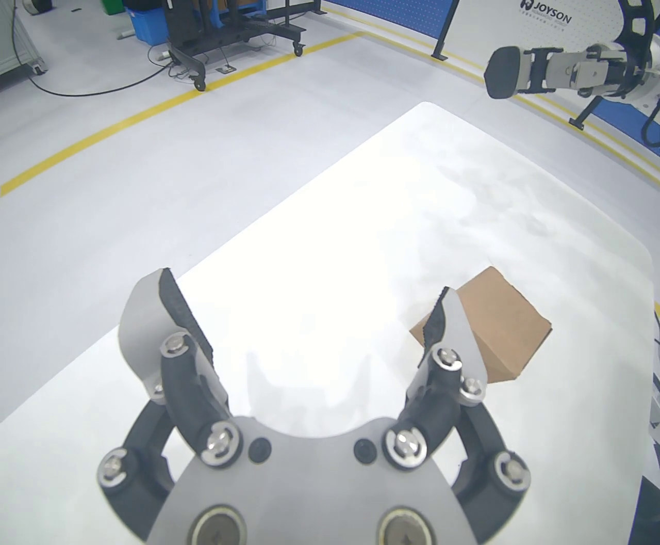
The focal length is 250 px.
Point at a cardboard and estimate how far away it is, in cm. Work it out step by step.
Position in the image: (509, 330)
Endpoints: (489, 267), (524, 367)
Size in pixels = √((524 - 489)² + (367 - 267)²) = 106 px
Physical size ≈ 9.8 cm
Distance from the camera = focal length · physical size / size in pixels = 250 · 9.8 / 106 = 23.1 cm
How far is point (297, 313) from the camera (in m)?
0.286
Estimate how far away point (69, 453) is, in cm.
19.2
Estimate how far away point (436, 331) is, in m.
0.099
